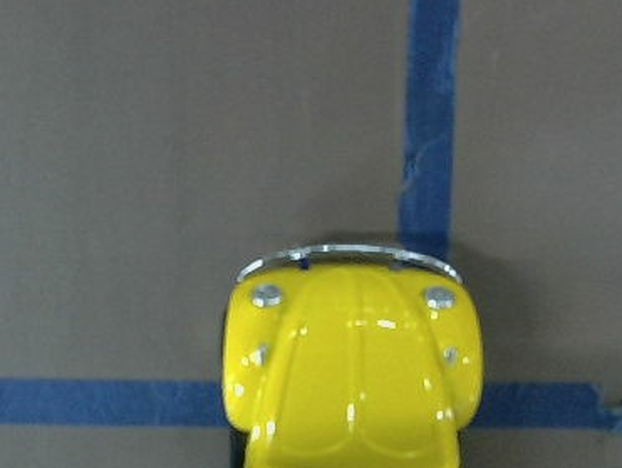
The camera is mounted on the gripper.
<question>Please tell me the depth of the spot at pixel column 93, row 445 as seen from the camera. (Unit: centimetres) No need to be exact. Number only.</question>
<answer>16</answer>
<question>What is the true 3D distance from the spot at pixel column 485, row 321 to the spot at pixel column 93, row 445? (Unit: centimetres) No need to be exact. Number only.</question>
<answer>9</answer>
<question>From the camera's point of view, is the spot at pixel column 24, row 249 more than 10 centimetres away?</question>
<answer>Yes</answer>
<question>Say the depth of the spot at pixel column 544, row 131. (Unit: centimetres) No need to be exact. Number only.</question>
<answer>16</answer>
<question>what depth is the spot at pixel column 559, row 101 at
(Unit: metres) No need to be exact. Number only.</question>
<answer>0.16</answer>
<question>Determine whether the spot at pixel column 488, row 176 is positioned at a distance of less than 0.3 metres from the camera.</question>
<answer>Yes</answer>
